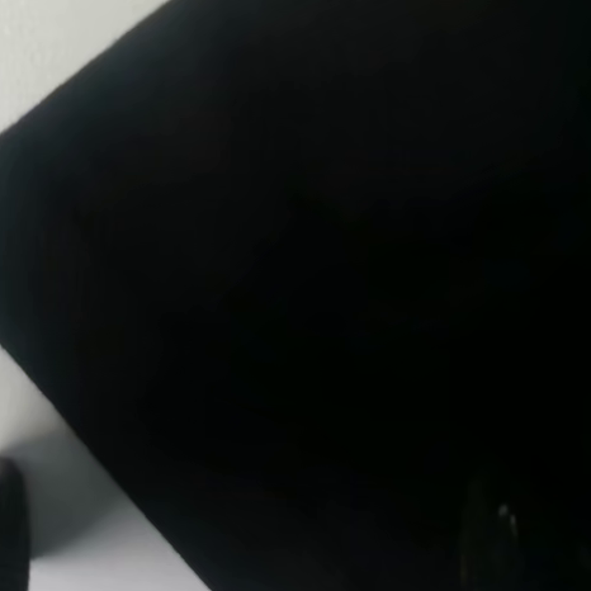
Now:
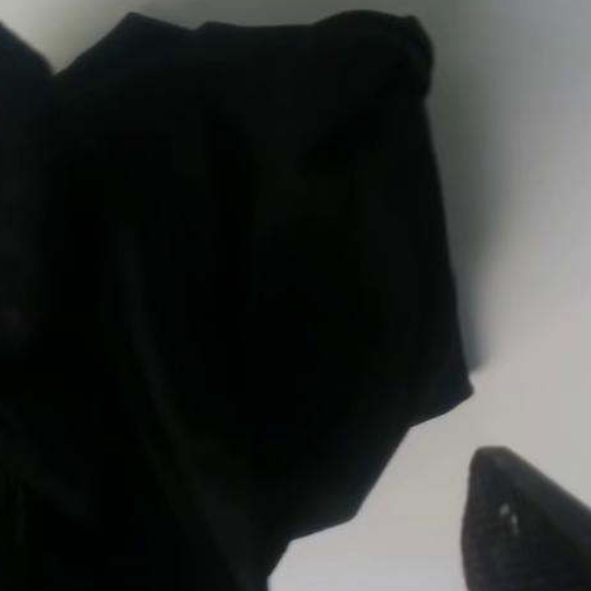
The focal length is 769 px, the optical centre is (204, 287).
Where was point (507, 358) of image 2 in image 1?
out of view
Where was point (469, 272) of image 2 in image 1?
out of view
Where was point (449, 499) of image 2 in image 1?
out of view
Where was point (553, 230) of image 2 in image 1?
out of view
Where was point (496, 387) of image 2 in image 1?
out of view
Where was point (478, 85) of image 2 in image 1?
out of view
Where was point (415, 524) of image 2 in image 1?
out of view
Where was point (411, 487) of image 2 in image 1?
out of view
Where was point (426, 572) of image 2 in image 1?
out of view
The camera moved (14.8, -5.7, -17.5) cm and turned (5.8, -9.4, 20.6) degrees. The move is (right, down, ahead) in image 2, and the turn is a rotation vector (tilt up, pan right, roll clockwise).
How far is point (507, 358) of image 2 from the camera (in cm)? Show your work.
In image 1: out of view, so can't triangulate
Depth ≈ 28.2 cm
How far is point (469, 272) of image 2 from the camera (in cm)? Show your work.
In image 1: out of view, so can't triangulate
Depth ≈ 27.6 cm
